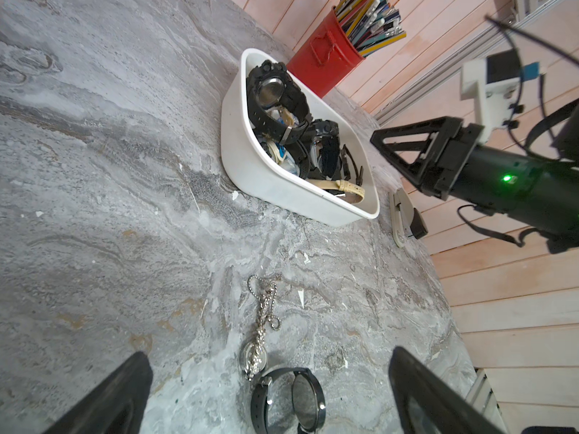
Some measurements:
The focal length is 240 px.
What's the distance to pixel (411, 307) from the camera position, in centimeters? 46.8 cm
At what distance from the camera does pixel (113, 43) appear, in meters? 0.223 m
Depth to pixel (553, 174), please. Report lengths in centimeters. 24.2 cm
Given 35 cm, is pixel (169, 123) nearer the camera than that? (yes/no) Yes
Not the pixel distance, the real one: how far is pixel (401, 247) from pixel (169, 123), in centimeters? 49.9 cm
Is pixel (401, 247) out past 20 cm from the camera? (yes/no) Yes
